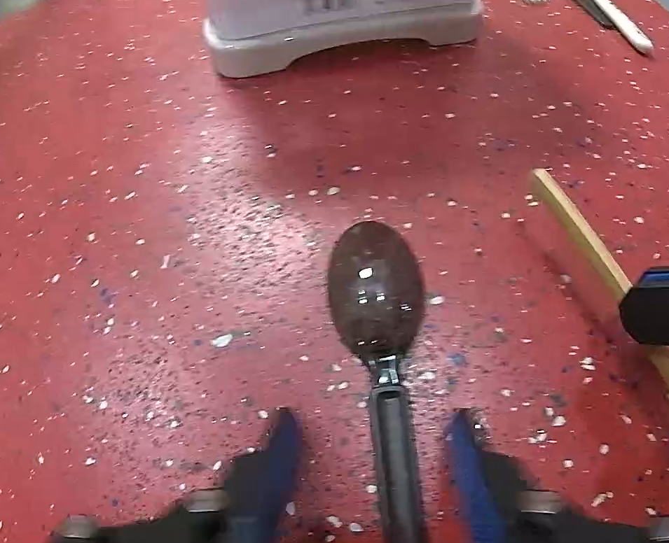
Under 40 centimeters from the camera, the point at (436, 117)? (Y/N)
Y.
